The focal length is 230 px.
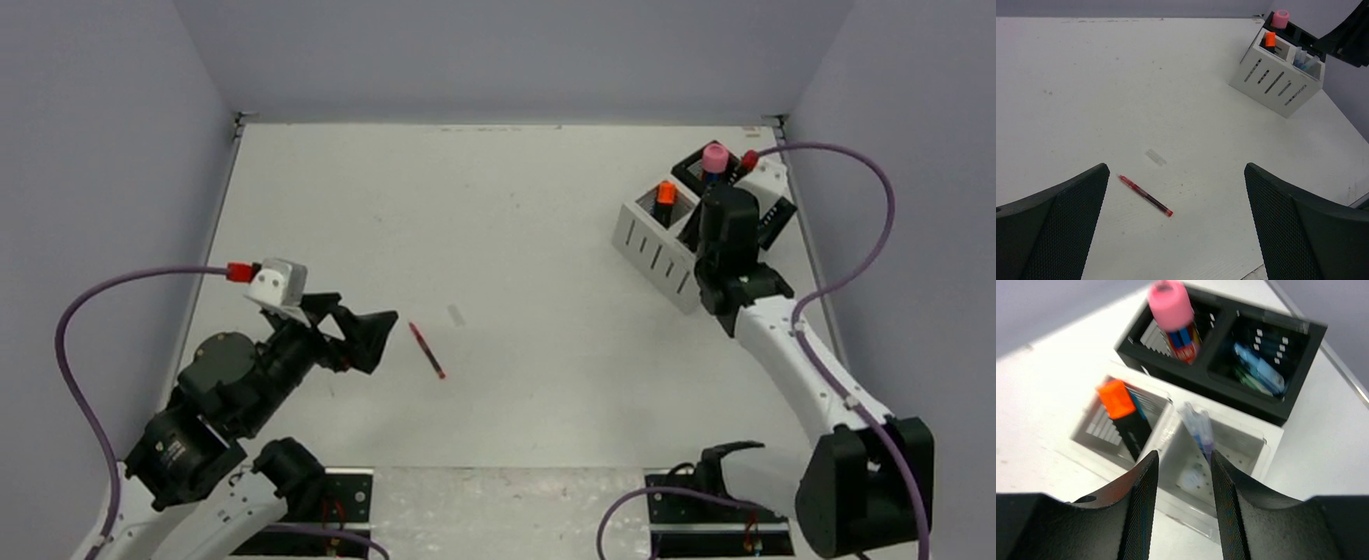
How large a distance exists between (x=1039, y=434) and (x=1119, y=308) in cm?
27.3

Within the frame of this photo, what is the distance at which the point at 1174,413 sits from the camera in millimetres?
211

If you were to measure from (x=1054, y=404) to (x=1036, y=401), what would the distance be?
39mm

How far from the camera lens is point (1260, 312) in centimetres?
23.2

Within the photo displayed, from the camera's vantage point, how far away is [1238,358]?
0.276 meters

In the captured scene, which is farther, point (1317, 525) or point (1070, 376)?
point (1070, 376)

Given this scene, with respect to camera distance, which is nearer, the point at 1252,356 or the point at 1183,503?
the point at 1183,503

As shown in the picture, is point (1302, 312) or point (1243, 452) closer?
point (1243, 452)

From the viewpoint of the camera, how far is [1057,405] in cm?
39.1

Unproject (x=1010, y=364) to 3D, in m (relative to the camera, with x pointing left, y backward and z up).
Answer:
(0.338, -0.434, 0.112)

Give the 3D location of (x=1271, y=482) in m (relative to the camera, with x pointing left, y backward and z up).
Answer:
(-0.112, -0.304, -0.079)

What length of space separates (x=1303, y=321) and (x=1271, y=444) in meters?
0.130

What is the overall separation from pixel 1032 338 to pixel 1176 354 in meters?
0.352

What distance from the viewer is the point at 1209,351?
0.228 m

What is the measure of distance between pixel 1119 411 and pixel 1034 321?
367 mm

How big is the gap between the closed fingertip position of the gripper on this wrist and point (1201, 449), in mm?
77

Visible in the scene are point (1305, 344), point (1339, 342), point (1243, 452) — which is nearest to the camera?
point (1305, 344)

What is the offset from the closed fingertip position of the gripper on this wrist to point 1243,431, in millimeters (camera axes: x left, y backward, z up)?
(-49, -48, 11)

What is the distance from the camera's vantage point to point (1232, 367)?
0.286 meters

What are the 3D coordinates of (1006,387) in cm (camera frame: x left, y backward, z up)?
(33.5, -41.9, 6.6)

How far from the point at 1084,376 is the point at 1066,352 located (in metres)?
0.070

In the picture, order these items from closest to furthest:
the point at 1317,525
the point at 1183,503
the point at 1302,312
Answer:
1. the point at 1317,525
2. the point at 1183,503
3. the point at 1302,312

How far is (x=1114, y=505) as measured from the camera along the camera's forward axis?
6.5 cm

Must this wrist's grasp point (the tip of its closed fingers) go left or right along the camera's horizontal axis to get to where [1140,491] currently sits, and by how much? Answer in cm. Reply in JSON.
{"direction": "left", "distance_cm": 1.7}

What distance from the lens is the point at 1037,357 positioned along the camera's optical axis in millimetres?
430

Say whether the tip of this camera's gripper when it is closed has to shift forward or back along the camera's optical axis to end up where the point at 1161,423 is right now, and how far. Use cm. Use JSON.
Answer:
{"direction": "forward", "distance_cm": 6.1}

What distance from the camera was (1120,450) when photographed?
0.995ft
